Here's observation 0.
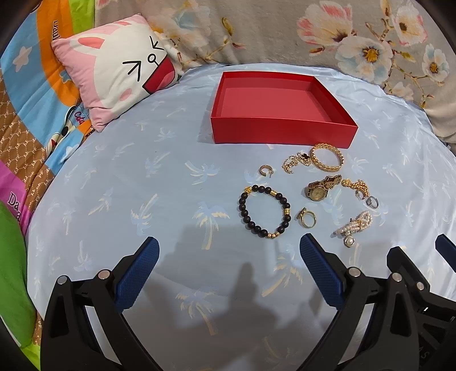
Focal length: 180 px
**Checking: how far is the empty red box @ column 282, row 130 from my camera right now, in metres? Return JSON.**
{"result_m": 0.245}

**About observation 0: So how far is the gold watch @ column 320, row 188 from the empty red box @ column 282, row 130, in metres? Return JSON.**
{"result_m": 0.106}

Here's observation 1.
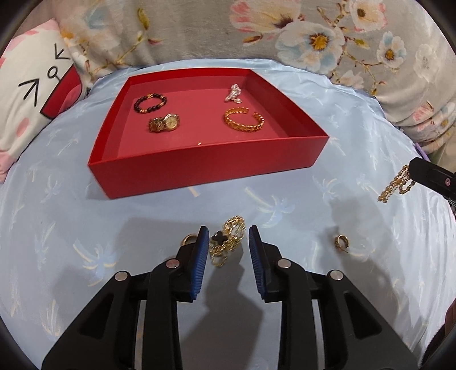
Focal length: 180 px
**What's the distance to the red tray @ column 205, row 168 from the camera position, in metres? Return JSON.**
{"result_m": 0.152}

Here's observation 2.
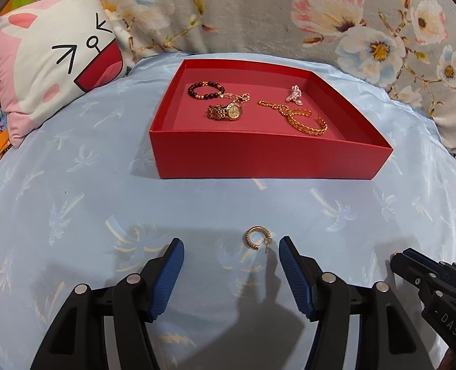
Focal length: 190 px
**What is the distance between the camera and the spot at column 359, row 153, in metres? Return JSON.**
{"result_m": 0.154}

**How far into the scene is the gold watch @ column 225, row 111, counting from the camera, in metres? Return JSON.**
{"result_m": 0.224}

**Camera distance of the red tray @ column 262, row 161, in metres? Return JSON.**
{"result_m": 0.157}

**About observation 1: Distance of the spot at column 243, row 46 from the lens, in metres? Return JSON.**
{"result_m": 0.365}

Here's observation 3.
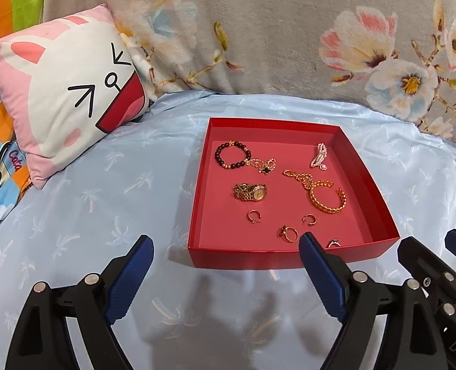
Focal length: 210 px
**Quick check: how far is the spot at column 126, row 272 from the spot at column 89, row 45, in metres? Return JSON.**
{"result_m": 0.449}

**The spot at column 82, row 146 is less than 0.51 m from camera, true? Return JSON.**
{"result": true}

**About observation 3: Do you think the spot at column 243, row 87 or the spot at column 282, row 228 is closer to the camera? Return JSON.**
{"result": "spot at column 282, row 228"}

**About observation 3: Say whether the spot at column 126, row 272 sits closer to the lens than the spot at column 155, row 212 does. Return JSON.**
{"result": true}

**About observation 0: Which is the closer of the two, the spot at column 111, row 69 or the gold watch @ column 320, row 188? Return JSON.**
{"result": "gold watch @ column 320, row 188"}

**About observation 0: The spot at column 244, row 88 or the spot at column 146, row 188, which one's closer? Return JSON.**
{"result": "spot at column 146, row 188"}

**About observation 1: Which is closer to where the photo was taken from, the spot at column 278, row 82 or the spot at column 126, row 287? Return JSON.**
{"result": "spot at column 126, row 287"}

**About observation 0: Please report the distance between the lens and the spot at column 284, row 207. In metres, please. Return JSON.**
{"result_m": 0.195}

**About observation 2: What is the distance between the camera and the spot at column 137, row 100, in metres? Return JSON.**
{"result_m": 0.265}

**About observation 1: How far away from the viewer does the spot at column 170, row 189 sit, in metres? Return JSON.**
{"result_m": 0.161}

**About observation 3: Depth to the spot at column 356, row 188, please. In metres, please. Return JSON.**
{"result_m": 0.282}

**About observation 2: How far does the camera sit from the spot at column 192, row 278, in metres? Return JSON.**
{"result_m": 0.111}

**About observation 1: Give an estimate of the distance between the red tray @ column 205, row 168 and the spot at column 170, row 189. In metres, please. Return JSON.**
{"result_m": 0.042}

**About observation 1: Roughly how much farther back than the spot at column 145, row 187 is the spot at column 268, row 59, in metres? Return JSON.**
{"result_m": 0.246}

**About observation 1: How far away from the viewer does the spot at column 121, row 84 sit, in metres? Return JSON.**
{"result_m": 0.279}

